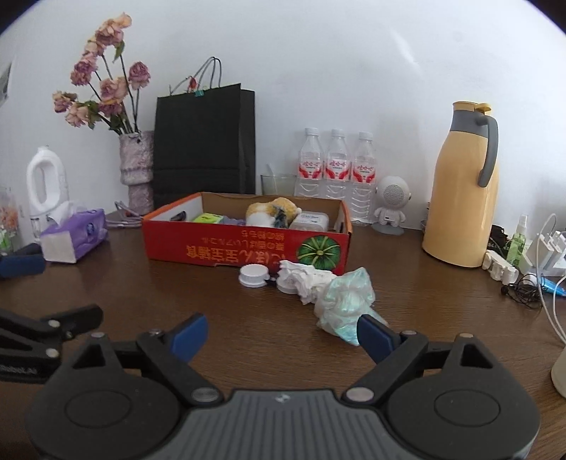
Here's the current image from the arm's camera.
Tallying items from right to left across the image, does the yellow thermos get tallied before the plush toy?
Yes.
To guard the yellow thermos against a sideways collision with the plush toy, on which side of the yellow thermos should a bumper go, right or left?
Left.
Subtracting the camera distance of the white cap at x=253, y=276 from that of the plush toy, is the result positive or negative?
Positive.
